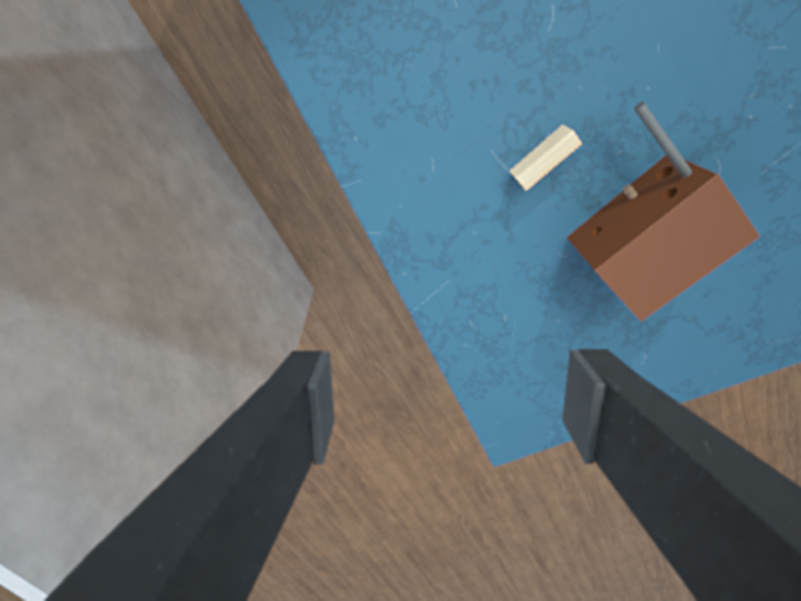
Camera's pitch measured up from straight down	29 degrees
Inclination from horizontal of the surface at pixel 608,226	89 degrees
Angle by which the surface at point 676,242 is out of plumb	90 degrees
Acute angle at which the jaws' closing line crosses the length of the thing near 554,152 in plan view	42 degrees
